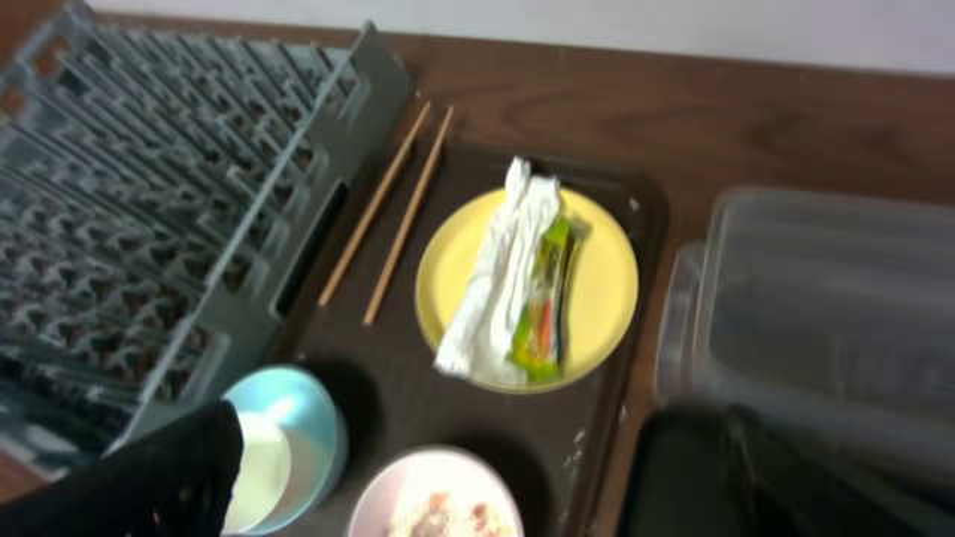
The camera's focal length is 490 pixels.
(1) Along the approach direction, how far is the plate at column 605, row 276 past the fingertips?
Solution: 29.7 centimeters
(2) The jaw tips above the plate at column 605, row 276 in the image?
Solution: No
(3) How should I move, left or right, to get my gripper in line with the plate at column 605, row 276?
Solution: Right
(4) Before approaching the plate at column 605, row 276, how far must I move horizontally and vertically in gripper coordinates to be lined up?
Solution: Right 10.9 centimeters, then down 10.6 centimeters
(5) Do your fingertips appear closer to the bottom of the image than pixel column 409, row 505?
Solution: No
